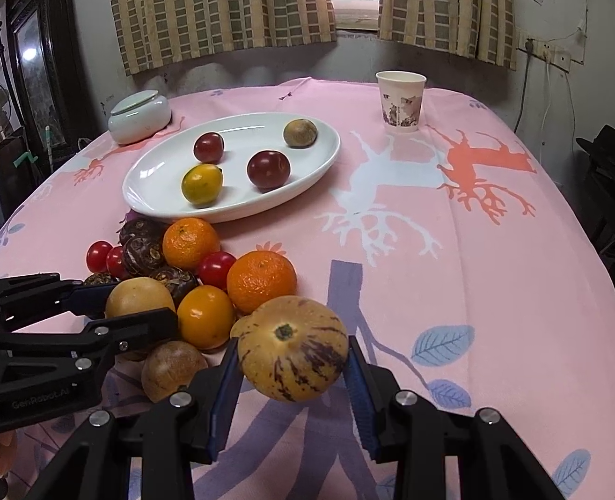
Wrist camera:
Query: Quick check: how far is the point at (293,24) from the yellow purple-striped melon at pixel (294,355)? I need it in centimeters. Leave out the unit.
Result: 101.9
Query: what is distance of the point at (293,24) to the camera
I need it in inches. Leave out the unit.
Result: 29.1
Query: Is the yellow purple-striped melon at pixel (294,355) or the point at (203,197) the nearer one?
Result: yellow purple-striped melon at pixel (294,355)
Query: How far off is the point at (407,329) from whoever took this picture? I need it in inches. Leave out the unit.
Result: 6.7
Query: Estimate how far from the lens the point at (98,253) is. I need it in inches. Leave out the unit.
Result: 8.5
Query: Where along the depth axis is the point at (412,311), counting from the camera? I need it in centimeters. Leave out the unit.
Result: 18.0
